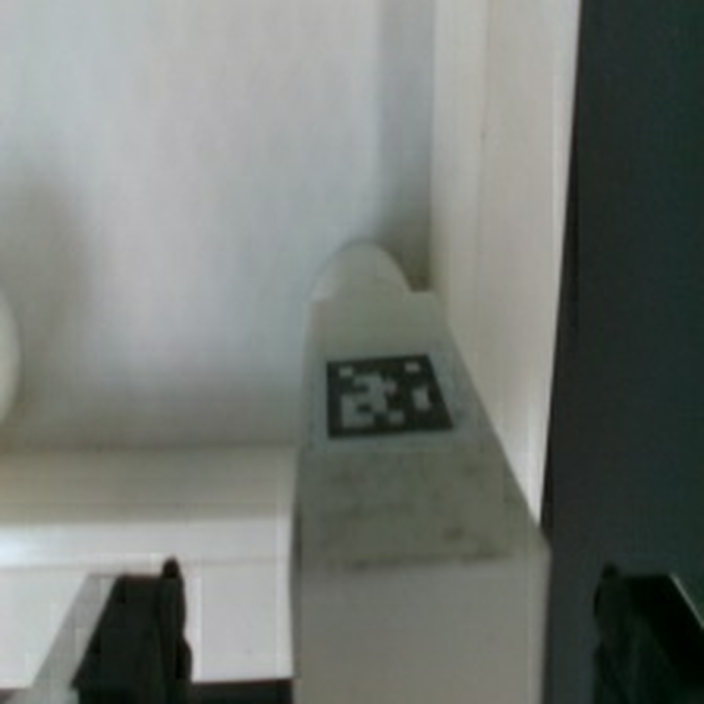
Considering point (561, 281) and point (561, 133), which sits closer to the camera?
point (561, 133)

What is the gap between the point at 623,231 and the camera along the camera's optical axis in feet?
0.493

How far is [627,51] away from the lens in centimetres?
14.1

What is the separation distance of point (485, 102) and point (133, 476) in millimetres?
108

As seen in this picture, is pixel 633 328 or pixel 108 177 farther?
pixel 633 328

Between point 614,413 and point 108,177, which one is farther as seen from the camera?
point 614,413

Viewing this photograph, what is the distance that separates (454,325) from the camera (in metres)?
0.122

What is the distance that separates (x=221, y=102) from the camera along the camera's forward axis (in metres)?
0.133

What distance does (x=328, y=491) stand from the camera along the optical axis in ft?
0.227

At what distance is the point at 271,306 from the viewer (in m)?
0.143

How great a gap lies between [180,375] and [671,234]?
0.488 ft

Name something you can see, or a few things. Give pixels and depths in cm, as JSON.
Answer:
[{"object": "leg", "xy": [403, 473], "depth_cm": 7.2}]

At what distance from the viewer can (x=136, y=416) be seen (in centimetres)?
14.5

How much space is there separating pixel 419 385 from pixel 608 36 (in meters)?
0.094

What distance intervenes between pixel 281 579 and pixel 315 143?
0.067 meters

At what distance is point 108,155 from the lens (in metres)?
0.133

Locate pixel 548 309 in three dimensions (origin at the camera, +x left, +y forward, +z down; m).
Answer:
(-0.047, 0.123, -0.005)

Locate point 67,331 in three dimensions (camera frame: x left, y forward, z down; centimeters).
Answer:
(8.1, 13.9, -0.2)
